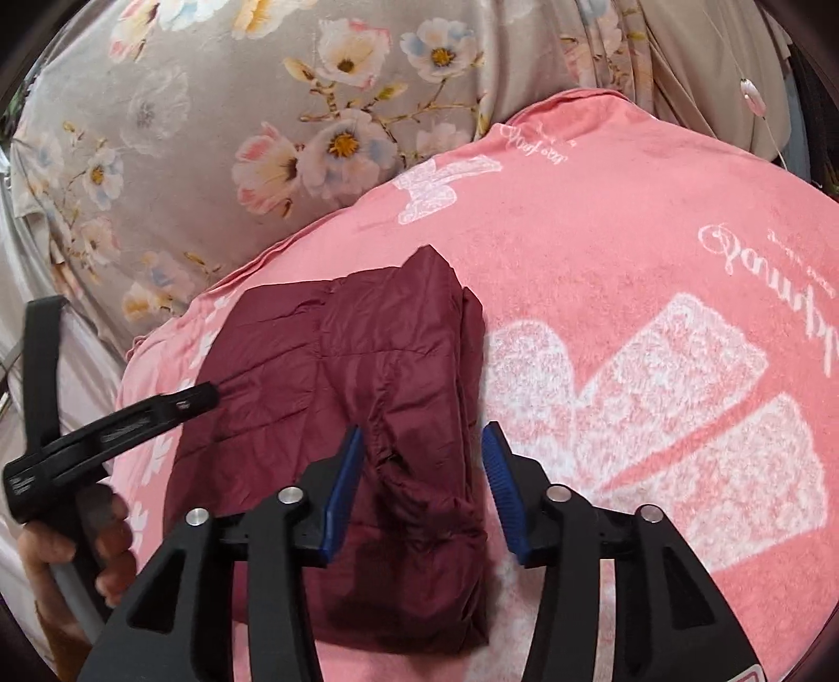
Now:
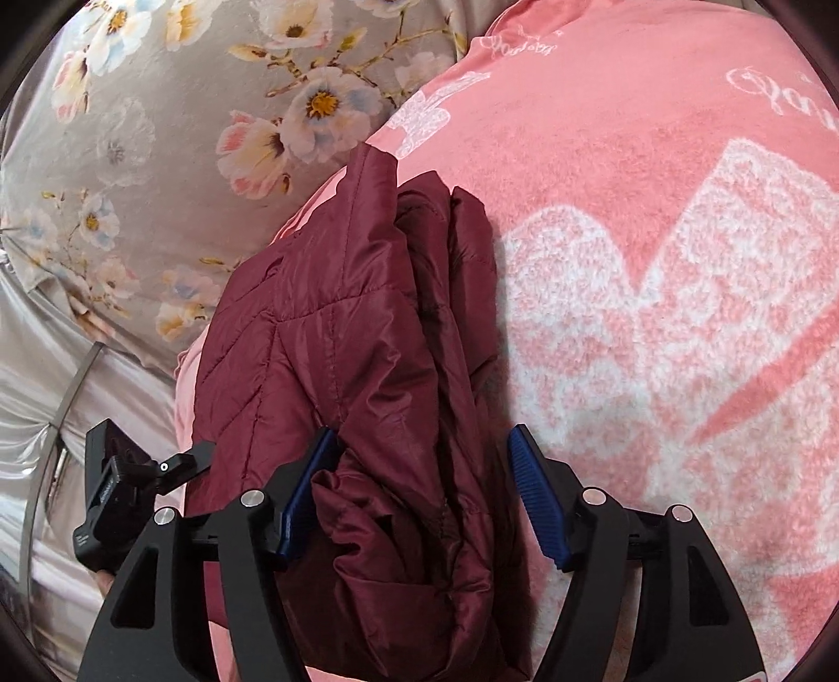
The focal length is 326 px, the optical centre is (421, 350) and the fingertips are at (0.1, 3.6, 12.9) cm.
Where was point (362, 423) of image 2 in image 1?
[404, 452]
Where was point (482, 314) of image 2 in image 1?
[471, 391]
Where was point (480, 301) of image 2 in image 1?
[472, 381]
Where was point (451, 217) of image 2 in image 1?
[462, 314]
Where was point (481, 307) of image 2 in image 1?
[472, 386]
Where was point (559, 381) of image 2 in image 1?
[515, 445]
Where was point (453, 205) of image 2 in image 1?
[463, 303]
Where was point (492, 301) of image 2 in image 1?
[477, 383]
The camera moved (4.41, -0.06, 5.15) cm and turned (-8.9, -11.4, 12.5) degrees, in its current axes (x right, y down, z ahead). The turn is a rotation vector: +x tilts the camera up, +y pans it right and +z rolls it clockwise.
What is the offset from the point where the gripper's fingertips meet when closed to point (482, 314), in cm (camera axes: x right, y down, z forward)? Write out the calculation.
Same point in image 1: (471, 391)
Lens distortion: small
Without the rotation = (471, 391) rotated by (8.9, 11.4, -12.5) degrees = (542, 322)
Parallax in x = 542 - 482 = 60 px
Pixels from centre = 542 - 421 = 121 px
Depth = (focal length * move right - pixels from centre * move ahead) / parallax = (326 * 4.41 - 121 * 5.15) / 60 = (1437.66 - 623.15) / 60 = 814.51 / 60 = 13.6 cm
Right of the camera = (x - centre x) * depth / focal length = (482 - 421) * 13.6 / 326 = 2.5 cm
Down from the camera = (y - centre y) * depth / focal length = (314 - 350) * 13.6 / 326 = -1.5 cm
From the fingertips = (right, down, depth) - fingertips = (2.5, -1.5, 13.6) - (0.1, 3.6, 12.9) = (2.4, -5.1, 0.7) cm
Is that point where the fingertips would close? no
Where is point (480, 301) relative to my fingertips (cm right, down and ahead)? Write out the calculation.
Same point in image 1: (472, 381)
Lens distortion: small
Without the rotation = (472, 381) rotated by (8.9, 11.4, -12.5) degrees = (541, 311)
Parallax in x = 541 - 480 = 61 px
Pixels from centre = 541 - 421 = 120 px
Depth = (focal length * move right - pixels from centre * move ahead) / parallax = (326 * 4.41 - 120 * 5.15) / 61 = (1437.66 - 618) / 61 = 819.66 / 61 = 13.4 cm
Right of the camera = (x - centre x) * depth / focal length = (480 - 421) * 13.4 / 326 = 2.4 cm
Down from the camera = (y - centre y) * depth / focal length = (301 - 350) * 13.4 / 326 = -2.0 cm
From the fingertips = (right, down, depth) - fingertips = (2.4, -2.0, 13.4) - (0.1, 3.6, 12.9) = (2.3, -5.6, 0.5) cm
Is that point where the fingertips would close? no
